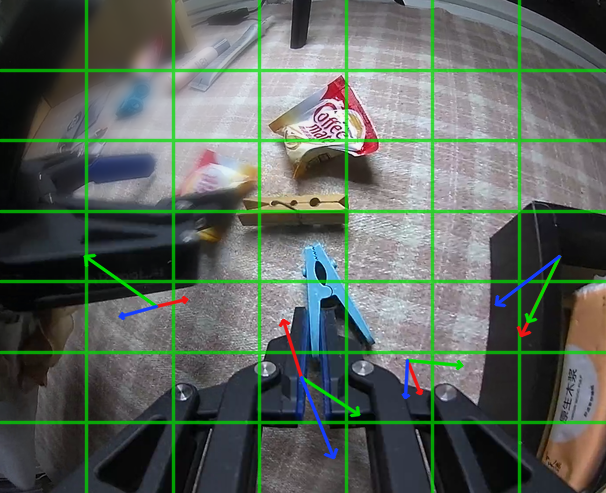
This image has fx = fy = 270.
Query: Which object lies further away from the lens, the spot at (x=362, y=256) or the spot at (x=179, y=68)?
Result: the spot at (x=179, y=68)
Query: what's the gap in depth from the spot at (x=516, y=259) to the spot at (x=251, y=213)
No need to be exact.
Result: 2 inches
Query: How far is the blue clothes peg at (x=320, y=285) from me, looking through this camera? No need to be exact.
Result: 5 inches
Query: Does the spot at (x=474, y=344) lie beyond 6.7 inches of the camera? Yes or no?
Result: no
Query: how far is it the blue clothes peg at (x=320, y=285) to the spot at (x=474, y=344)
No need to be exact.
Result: 3 inches
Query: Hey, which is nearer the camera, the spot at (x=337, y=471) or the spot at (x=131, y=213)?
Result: the spot at (x=131, y=213)
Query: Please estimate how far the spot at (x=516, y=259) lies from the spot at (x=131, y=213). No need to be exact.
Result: 6 inches
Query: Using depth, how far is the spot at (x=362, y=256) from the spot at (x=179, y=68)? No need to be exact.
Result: 10 inches
